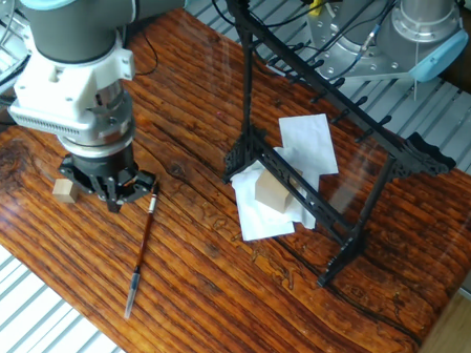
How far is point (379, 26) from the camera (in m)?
0.907
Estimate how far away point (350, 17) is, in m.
0.954
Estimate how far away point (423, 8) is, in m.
0.770
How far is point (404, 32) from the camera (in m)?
0.837
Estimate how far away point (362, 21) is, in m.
0.933
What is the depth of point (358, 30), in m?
0.964
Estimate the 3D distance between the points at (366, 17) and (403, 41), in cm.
10.7
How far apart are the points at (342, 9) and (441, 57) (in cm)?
23.4
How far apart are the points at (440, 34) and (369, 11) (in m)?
0.153
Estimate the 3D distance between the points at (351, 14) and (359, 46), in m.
0.074
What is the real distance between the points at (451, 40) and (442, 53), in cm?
2.5
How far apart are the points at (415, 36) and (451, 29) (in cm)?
6.0
